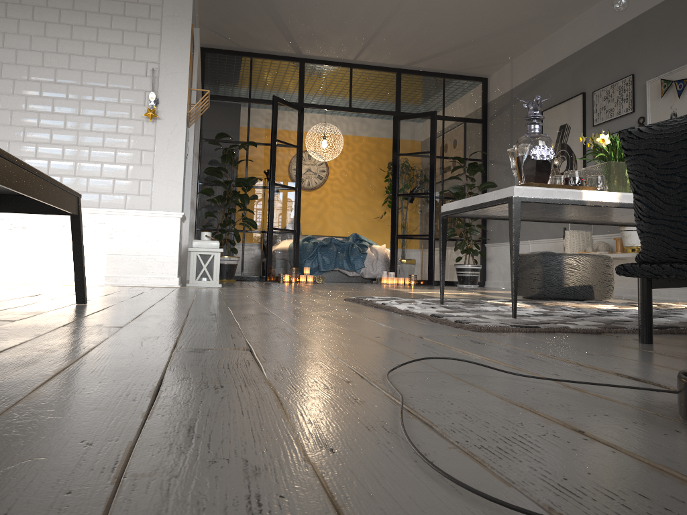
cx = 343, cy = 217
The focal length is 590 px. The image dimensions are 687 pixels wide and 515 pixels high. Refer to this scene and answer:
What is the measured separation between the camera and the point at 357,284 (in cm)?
739

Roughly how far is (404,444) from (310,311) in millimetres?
1866

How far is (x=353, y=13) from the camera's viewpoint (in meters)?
6.54

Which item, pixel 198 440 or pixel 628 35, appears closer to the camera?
pixel 198 440

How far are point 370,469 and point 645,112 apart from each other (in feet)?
18.7

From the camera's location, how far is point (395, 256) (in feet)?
26.2

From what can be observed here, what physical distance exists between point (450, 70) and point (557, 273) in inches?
189

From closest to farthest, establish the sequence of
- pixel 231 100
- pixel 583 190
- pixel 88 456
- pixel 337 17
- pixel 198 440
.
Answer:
pixel 88 456 < pixel 198 440 < pixel 583 190 < pixel 337 17 < pixel 231 100

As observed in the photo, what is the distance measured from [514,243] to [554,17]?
515 cm

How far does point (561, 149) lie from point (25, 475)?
22.2 ft

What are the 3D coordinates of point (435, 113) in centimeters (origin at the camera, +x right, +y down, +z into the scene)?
(121, -137, 787)

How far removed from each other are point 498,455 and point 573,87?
21.6 ft

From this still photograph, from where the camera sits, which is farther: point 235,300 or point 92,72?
point 92,72

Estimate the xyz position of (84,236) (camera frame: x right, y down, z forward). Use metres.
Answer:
(-2.00, 0.15, 4.59)

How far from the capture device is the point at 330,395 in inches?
32.4

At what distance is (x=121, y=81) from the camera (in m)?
4.71

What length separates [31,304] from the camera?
2424 millimetres

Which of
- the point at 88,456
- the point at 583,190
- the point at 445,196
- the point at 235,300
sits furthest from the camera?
the point at 445,196

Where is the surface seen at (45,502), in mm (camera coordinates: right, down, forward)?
(-214, 205, 426)

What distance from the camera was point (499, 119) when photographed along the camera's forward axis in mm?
8149

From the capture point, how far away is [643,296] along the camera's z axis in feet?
5.25

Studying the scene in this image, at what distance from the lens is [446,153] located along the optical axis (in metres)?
8.34
